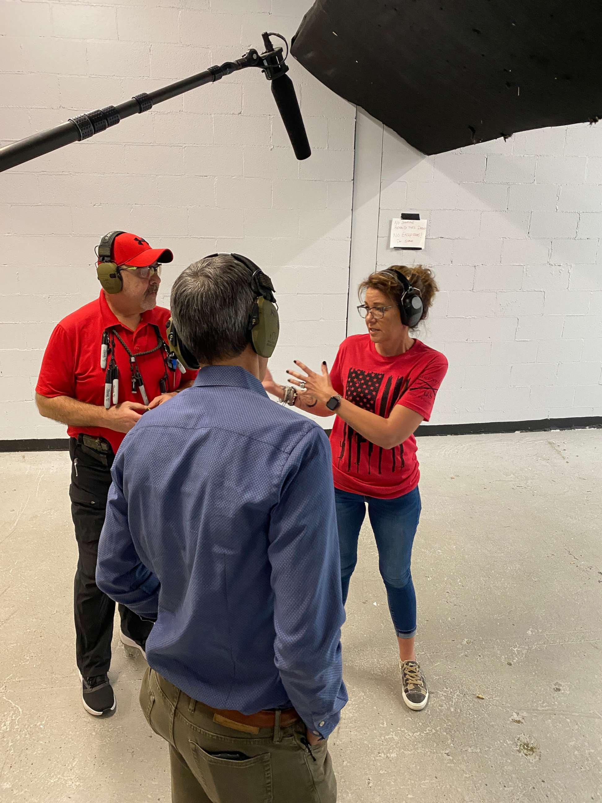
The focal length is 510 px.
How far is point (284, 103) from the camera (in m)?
1.390
